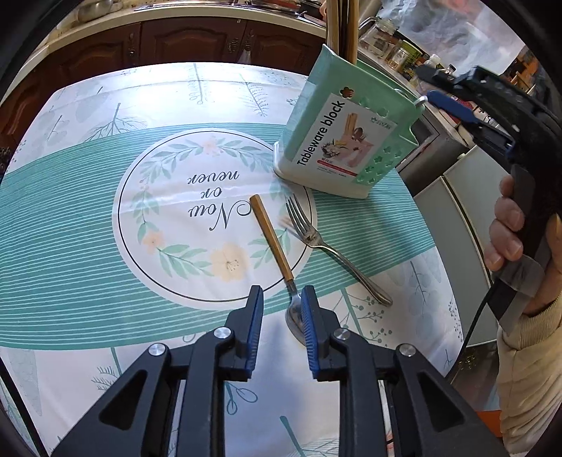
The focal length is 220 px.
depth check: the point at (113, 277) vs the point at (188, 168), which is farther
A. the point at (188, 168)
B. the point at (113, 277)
A.
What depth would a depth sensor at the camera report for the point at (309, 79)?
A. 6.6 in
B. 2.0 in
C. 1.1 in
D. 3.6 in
A.
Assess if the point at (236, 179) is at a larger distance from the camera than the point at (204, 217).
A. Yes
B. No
A.
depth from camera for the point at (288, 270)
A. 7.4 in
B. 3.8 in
A.
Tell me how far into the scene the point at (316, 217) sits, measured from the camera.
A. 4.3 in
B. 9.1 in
B.
